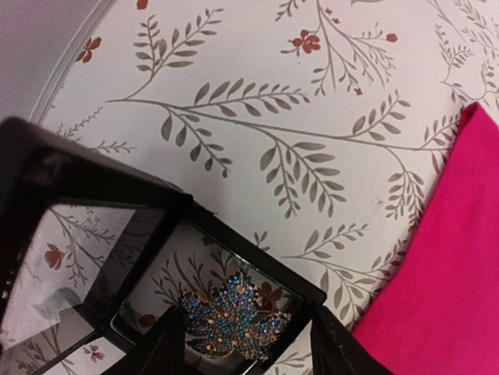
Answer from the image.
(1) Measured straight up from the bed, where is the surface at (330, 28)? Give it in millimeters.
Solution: 0 millimetres
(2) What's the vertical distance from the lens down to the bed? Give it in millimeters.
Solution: 103 millimetres
